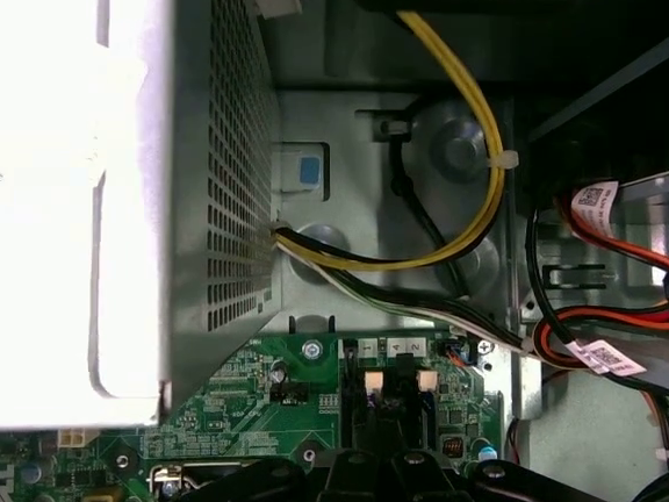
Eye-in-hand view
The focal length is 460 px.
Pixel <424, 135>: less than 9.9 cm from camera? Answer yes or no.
No
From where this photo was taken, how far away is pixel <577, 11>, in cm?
Its depth is about 13.5 cm.
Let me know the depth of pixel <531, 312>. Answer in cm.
Roughly 20.0 cm from the viewpoint.
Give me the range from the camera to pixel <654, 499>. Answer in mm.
About 146 mm from the camera.
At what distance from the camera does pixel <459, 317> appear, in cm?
Its depth is about 18.8 cm.
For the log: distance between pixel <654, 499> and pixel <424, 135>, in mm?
Straight line: 161 mm.
